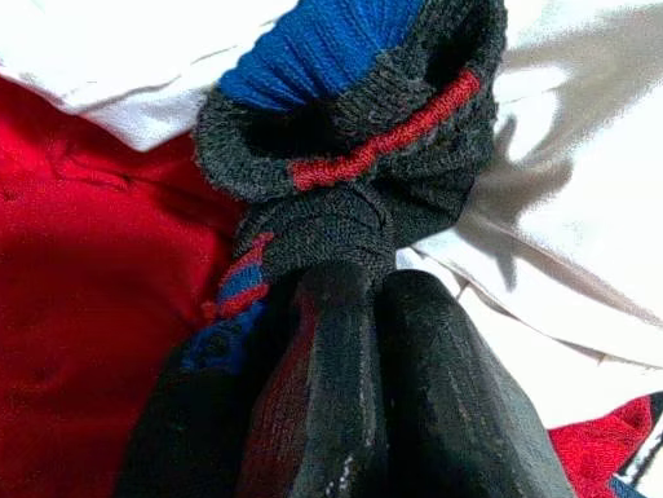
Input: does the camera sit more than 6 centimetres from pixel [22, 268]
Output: yes
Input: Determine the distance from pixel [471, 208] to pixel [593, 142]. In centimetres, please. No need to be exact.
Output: 3 centimetres
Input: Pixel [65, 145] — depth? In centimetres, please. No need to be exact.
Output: 14 centimetres
